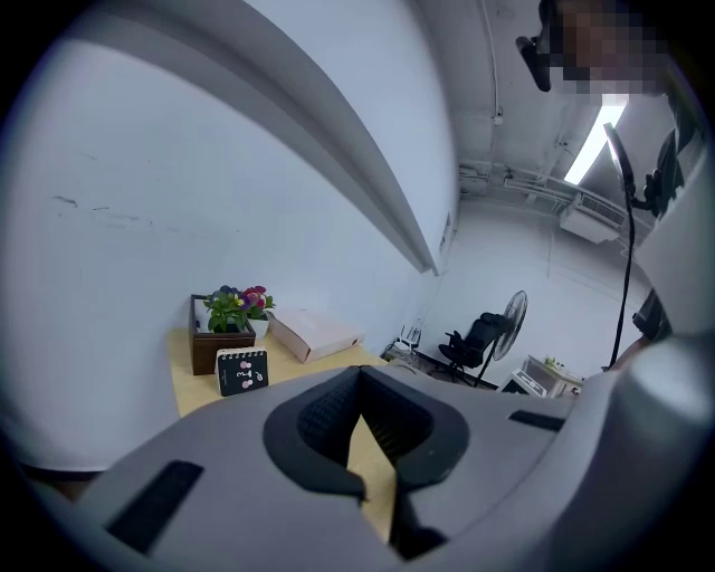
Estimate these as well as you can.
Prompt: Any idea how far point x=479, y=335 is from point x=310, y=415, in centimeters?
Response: About 280.9 cm, straight-line.

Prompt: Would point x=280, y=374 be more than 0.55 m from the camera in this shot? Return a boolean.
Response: false

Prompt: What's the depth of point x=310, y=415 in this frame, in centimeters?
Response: Point x=310, y=415 sits about 6.3 cm away.

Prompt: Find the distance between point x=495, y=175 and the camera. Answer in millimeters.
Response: 1791 mm from the camera.

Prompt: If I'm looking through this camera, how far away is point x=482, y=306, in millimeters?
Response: The depth is 2323 mm.

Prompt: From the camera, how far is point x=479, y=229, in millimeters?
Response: 2431 mm from the camera.

